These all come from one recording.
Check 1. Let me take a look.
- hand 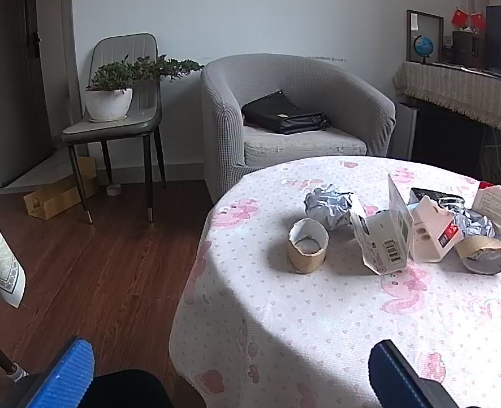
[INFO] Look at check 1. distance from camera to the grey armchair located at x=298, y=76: 1.57 m
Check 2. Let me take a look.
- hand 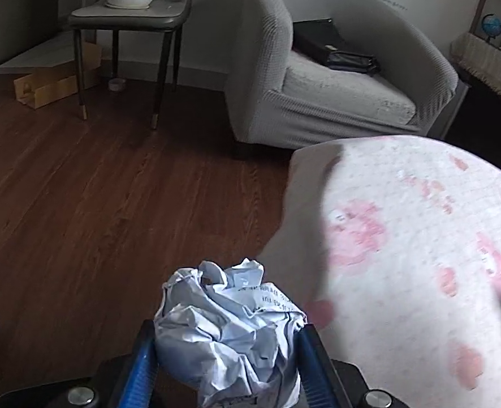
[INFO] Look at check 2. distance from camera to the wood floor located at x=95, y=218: 0.87 m
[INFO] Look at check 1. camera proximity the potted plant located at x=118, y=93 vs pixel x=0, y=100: The potted plant located at x=118, y=93
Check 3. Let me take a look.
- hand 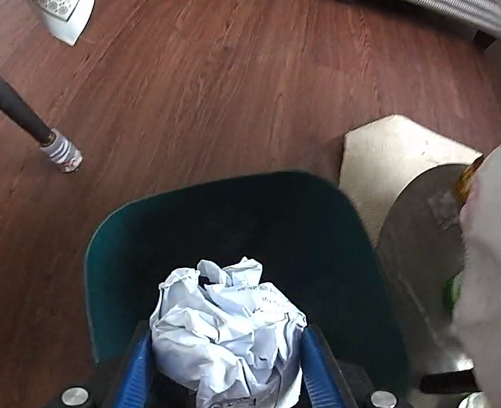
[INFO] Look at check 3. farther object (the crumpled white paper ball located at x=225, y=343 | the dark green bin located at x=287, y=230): The dark green bin
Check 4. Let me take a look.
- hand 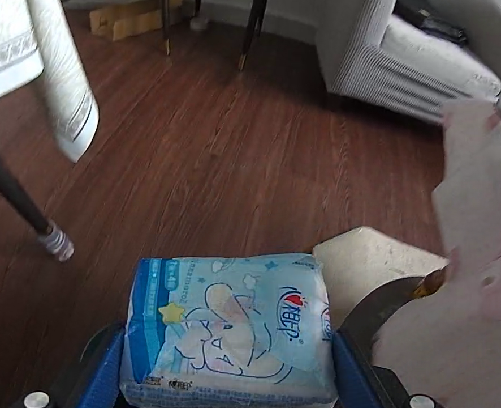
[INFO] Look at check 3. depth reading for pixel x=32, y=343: 0.44 m
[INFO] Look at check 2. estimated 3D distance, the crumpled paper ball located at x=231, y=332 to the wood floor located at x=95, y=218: 0.87 m
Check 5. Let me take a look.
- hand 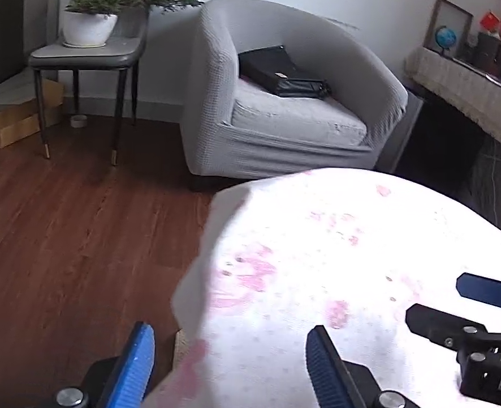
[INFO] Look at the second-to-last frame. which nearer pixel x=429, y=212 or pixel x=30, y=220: Pixel x=30, y=220
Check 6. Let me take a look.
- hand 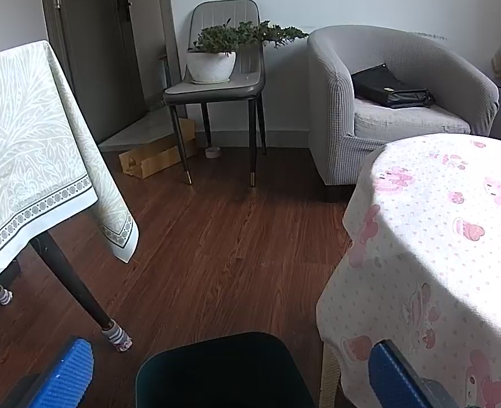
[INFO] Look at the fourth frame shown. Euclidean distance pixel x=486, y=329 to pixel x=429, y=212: 0.86 m
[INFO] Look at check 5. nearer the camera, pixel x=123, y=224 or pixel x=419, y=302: Pixel x=419, y=302
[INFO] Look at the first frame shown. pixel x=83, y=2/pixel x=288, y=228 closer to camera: Pixel x=288, y=228
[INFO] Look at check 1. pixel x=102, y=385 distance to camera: 0.43 m
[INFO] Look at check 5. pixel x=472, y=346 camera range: 0.13 m
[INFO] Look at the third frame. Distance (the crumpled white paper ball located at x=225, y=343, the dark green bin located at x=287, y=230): 0.28 m
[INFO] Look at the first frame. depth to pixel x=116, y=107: 1.40 m
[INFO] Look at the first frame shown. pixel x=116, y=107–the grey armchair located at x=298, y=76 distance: 0.84 m
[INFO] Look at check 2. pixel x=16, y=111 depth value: 1.23 m
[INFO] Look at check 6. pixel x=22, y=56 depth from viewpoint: 0.39 m
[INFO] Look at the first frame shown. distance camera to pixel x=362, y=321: 0.23 m
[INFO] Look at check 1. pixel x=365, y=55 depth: 1.66 m
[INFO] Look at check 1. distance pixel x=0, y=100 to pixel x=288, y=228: 2.51 m
